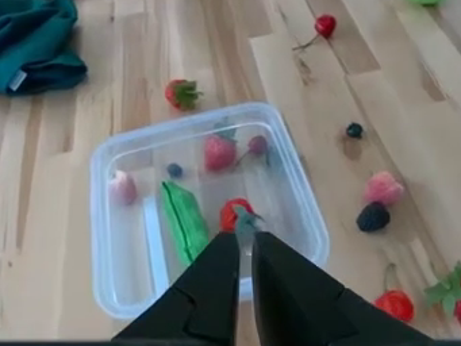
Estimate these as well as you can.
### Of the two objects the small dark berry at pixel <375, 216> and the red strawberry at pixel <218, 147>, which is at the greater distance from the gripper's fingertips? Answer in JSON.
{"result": "red strawberry"}

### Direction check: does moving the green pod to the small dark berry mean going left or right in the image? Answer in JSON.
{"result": "right"}

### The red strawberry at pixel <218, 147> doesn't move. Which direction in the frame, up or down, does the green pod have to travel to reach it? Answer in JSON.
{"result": "up"}

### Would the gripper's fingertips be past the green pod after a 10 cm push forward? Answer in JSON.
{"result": false}

